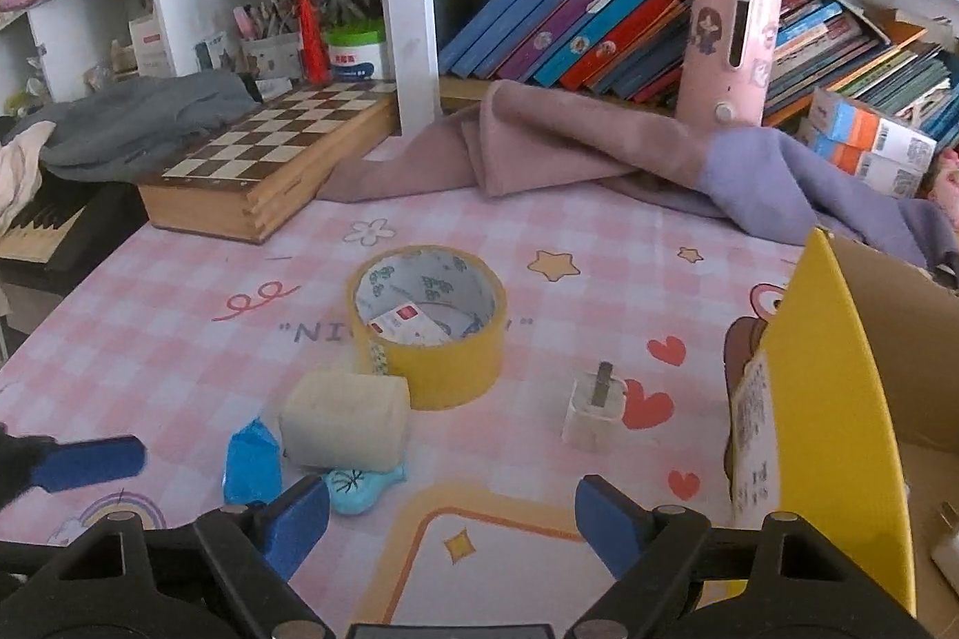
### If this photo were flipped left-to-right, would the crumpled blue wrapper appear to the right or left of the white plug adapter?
right

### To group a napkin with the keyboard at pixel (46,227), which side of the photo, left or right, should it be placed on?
left

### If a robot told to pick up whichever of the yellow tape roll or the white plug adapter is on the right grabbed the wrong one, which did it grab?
the yellow tape roll

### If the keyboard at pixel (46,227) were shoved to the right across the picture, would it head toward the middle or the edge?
the middle

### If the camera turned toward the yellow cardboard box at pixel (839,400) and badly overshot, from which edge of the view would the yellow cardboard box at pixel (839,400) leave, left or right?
left

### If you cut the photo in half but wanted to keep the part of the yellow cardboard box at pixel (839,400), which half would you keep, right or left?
right

